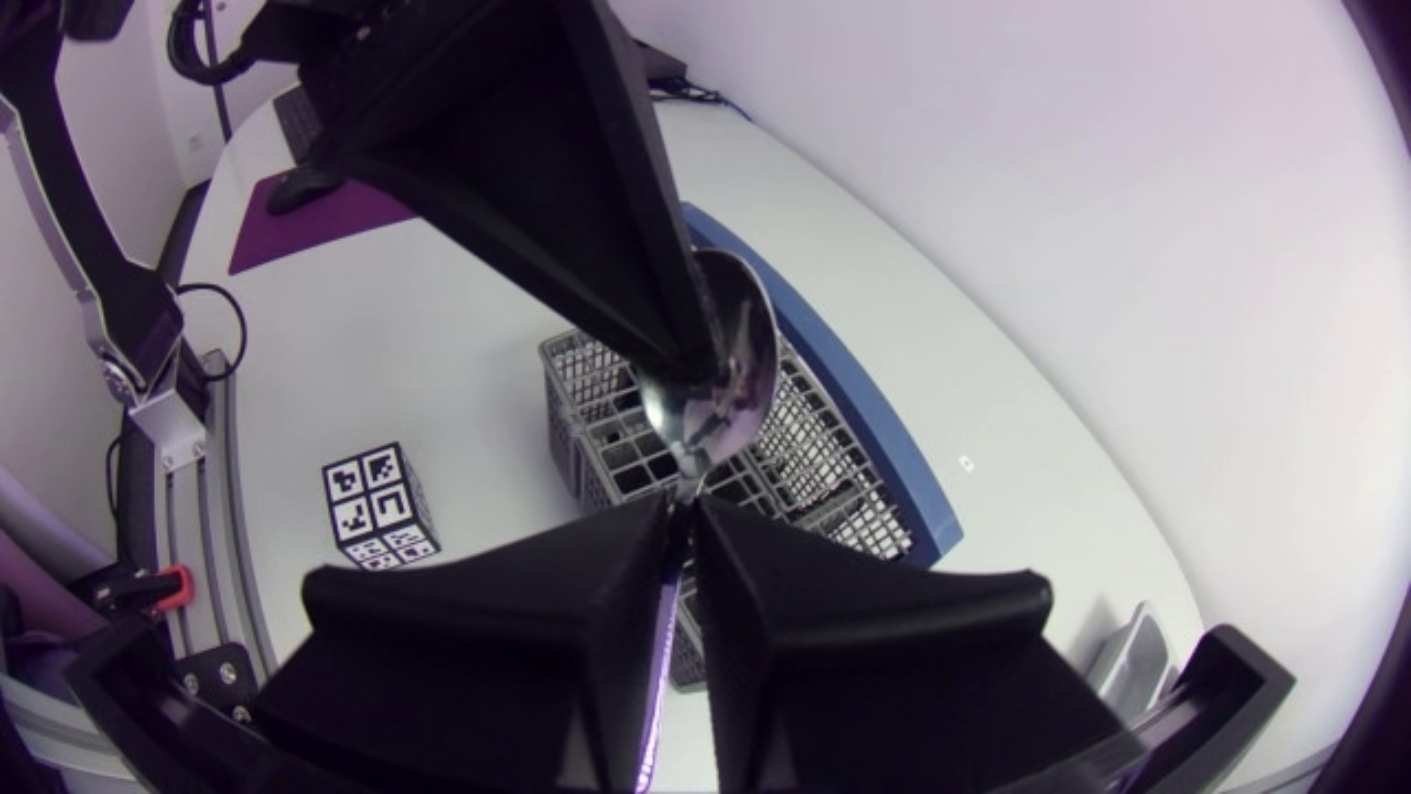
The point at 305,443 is zero inches above the table.
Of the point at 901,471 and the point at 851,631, the point at 901,471 is lower.
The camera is fourteen inches above the table.
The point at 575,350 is five inches above the table.
